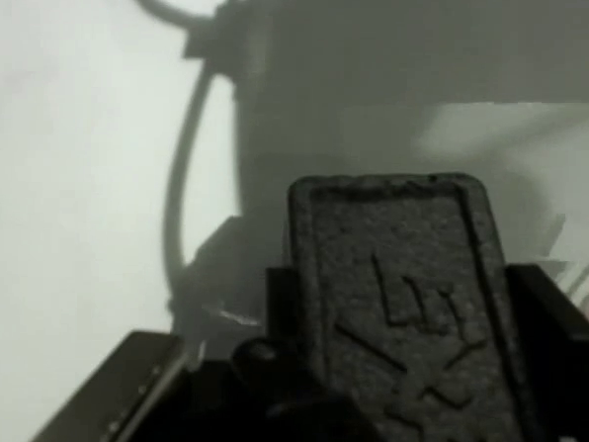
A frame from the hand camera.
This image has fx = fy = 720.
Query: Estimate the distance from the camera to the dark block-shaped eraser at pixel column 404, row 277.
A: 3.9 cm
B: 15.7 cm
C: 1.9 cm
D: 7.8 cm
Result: B
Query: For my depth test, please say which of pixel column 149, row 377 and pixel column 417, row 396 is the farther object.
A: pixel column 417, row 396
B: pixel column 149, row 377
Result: A
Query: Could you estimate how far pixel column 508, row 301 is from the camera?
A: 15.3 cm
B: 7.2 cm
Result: A
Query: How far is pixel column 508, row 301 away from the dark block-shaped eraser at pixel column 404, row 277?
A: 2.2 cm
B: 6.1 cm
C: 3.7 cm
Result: A
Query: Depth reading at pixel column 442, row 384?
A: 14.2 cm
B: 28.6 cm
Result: A
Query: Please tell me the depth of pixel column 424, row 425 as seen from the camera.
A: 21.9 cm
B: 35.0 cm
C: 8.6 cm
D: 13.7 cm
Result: D
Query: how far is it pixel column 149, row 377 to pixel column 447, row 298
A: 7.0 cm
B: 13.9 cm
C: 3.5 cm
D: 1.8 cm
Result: A
